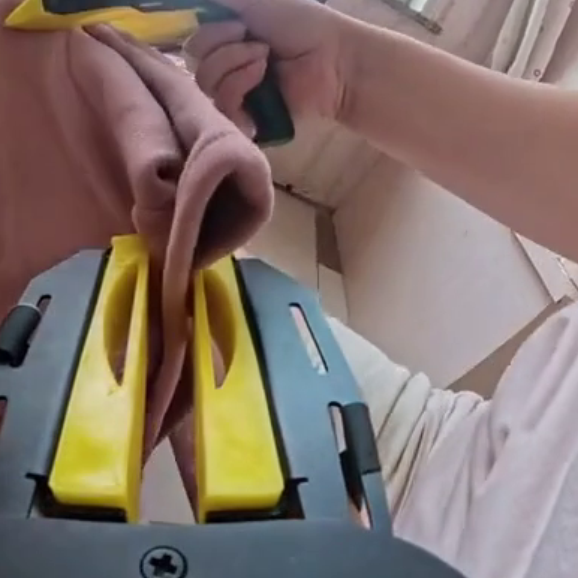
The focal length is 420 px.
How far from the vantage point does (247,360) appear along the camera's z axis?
0.086m

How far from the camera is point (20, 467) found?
0.057 meters

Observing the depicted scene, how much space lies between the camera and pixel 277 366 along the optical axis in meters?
0.086

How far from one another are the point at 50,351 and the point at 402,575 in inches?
2.90

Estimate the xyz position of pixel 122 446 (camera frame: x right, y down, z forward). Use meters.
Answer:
(-0.027, 0.028, 0.066)

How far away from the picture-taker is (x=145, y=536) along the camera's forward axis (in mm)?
51

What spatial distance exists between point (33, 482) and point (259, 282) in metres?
0.068

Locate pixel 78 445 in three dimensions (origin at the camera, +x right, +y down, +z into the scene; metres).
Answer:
(-0.035, 0.028, 0.064)

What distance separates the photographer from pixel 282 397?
0.265 feet

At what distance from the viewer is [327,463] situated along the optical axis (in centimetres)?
7.2

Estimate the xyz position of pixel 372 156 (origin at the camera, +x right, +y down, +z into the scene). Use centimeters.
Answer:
(37.5, -55.8, 176.7)

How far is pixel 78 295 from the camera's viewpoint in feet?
0.287

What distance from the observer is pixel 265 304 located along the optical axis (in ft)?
0.326

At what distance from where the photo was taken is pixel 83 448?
0.063m

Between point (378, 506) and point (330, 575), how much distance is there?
0.063 ft
